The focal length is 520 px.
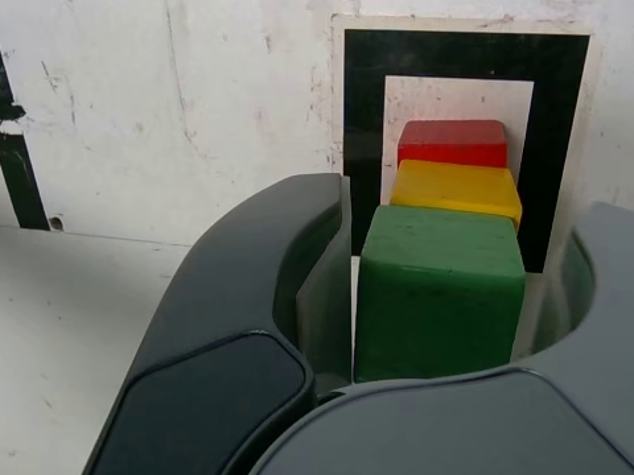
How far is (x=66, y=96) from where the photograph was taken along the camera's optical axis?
25.9 cm

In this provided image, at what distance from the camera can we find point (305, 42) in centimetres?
22.3

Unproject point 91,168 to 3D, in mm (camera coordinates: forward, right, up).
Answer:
(274, -118, 36)

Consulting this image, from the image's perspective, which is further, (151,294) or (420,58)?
(151,294)

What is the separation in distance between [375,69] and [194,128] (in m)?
0.09

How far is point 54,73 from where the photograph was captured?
0.26 meters

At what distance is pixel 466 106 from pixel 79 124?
0.19m

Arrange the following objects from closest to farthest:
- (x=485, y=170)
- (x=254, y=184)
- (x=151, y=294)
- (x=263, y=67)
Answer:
1. (x=485, y=170)
2. (x=263, y=67)
3. (x=254, y=184)
4. (x=151, y=294)

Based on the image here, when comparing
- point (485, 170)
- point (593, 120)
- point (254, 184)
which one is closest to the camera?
point (485, 170)

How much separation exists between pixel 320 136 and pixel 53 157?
14.6cm

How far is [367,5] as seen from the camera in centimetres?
21.1

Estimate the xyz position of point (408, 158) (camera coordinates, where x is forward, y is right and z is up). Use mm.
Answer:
(197, 35, 30)

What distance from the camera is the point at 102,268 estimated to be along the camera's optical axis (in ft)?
0.99

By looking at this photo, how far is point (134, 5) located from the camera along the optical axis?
0.23 metres

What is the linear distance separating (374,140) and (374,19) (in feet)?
0.17

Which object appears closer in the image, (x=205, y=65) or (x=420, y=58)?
(x=420, y=58)

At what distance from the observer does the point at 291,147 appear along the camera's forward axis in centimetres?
24.5

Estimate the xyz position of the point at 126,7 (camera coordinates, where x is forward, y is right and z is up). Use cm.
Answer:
(23.4, -8.6, 10.3)

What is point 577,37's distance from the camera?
199 millimetres

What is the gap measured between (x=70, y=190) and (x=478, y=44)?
21.9cm

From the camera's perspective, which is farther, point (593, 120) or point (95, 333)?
point (95, 333)

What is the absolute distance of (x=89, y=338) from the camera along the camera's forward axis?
0.33 m

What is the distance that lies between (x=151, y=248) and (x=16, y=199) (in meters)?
0.08
